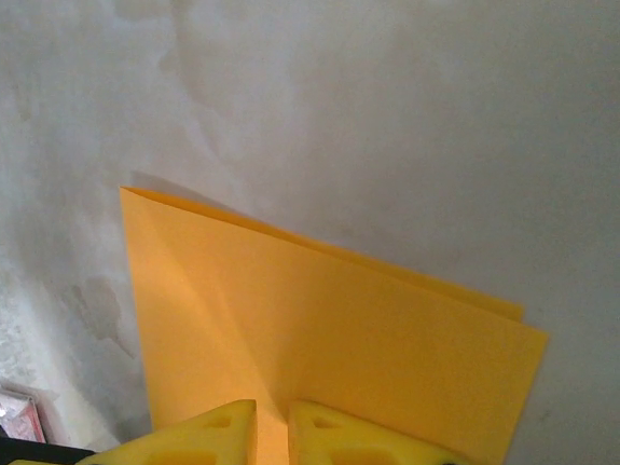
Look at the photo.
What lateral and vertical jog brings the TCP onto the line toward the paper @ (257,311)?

left 0.4 centimetres, then up 2.3 centimetres

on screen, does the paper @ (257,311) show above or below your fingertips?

above

